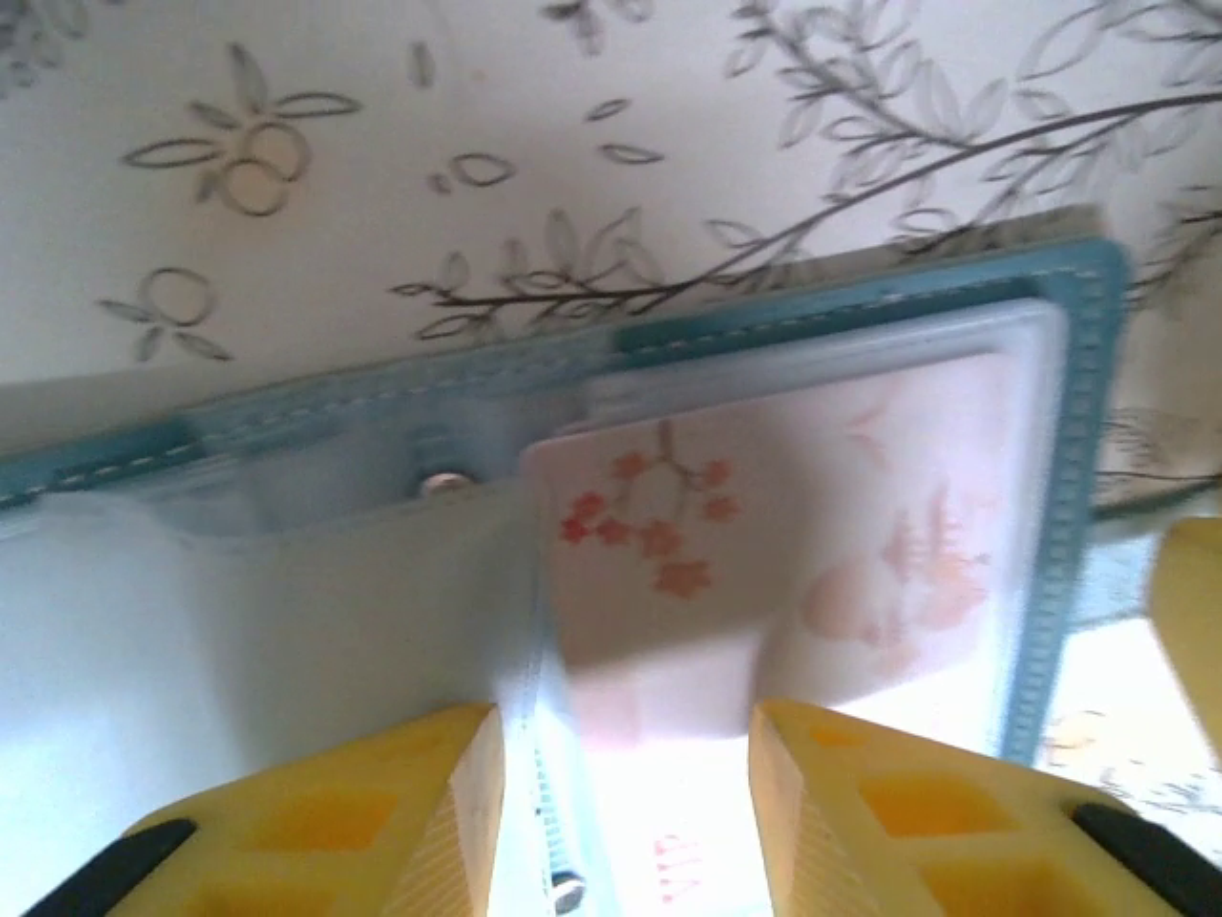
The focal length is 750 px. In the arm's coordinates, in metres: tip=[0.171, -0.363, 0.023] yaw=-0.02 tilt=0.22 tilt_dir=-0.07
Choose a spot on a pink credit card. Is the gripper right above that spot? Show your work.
Pink credit card: pixel (766, 553)
Going straight down, the gripper lands at: (626, 715)
Gap right in the image ≈ 0.018 m
Gap up in the image ≈ 0.022 m
Image right, in the arm's axes = (cos(yaw), sin(yaw)) = (cos(-0.02), sin(-0.02)) = (1.000, -0.020)
Image up, in the arm's axes = (-sin(yaw), cos(yaw)) = (0.020, 1.000)
Move = gap right · image right + gap up · image up = 0.018 · (1.000, -0.020) + 0.022 · (0.020, 1.000) = (0.018, 0.022) m
Goal = tip + move = (0.171, -0.363) + (0.018, 0.022) = (0.189, -0.341) m
Distance to move = √(0.018² + 0.022²) = 0.028 m
Lined up (within 0.02 m)? 0.028 ≥ 0.02, so no
